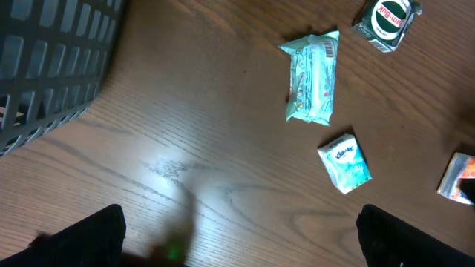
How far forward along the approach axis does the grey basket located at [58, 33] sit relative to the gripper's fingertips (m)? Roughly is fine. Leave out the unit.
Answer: 0.11
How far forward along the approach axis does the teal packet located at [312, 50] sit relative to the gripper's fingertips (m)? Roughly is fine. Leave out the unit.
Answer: 0.24
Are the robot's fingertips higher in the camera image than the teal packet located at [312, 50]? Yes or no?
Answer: no
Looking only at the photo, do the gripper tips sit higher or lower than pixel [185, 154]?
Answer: lower
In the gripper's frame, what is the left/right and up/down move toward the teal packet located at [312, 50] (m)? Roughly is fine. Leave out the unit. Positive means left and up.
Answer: (-0.09, 0.03)
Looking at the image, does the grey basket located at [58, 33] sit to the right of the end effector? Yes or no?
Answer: no
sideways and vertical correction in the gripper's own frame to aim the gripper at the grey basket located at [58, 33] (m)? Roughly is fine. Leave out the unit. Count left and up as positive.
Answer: (0.13, 0.06)
